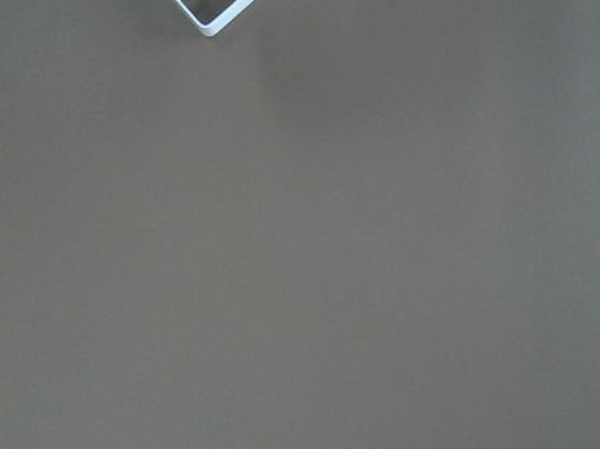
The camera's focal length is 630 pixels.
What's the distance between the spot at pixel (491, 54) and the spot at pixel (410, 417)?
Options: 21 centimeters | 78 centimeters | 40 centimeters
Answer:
21 centimeters
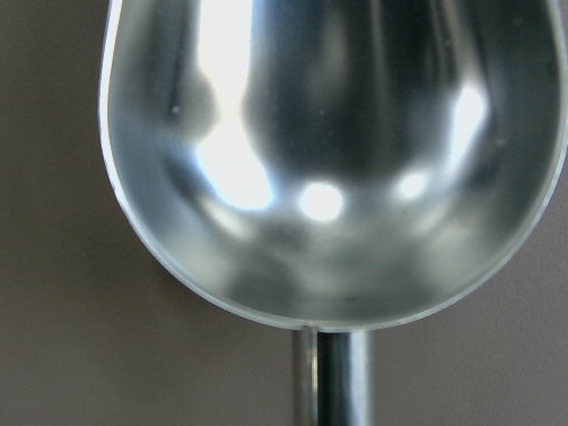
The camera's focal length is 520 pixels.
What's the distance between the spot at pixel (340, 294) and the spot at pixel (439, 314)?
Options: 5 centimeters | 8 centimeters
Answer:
5 centimeters
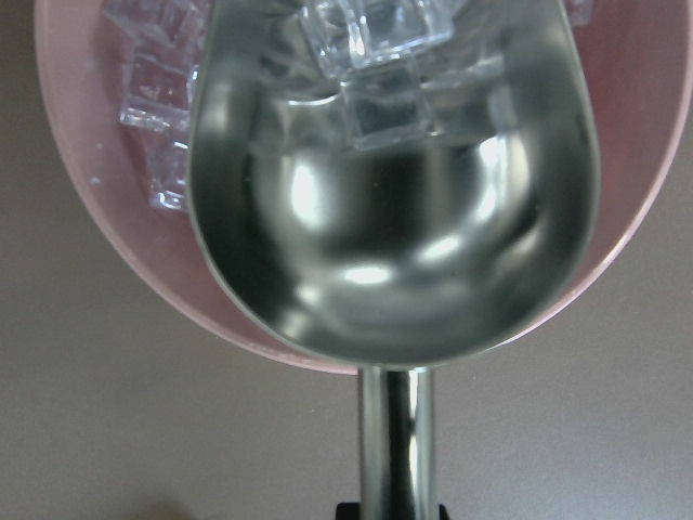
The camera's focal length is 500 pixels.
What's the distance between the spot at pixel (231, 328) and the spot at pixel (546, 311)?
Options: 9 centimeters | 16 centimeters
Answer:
9 centimeters
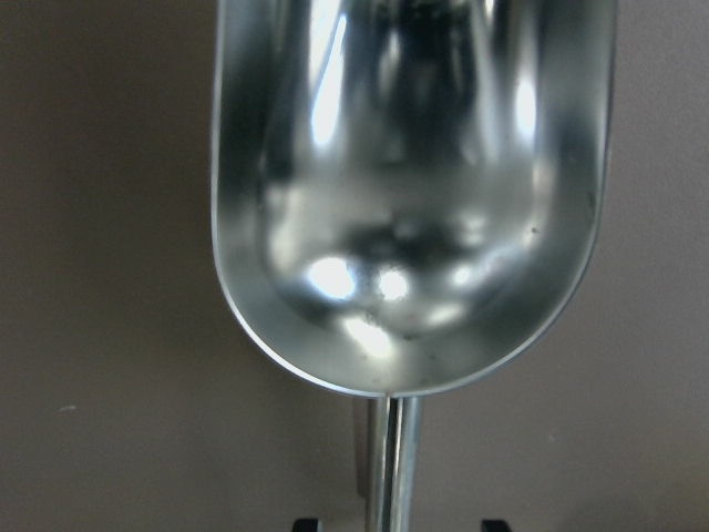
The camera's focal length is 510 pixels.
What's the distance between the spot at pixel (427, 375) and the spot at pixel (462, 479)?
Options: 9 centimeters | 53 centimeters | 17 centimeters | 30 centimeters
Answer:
9 centimeters
